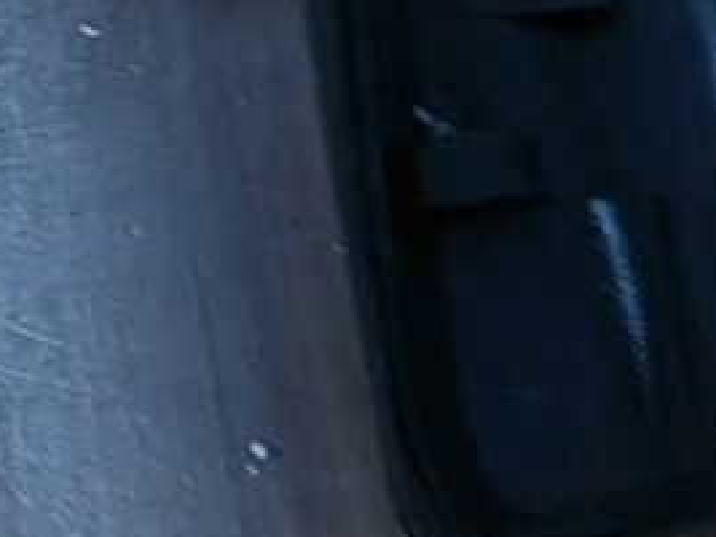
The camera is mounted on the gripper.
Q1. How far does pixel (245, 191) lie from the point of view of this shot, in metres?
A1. Estimated at 0.235 metres.

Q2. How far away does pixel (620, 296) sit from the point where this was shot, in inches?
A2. Roughly 8.3 inches.

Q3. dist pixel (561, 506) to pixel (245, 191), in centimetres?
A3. Roughly 11.1 centimetres in a straight line.

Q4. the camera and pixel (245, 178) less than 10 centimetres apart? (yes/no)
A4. no

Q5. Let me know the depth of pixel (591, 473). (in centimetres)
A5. That's 20.2 centimetres.

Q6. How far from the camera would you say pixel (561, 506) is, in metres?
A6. About 0.198 metres.

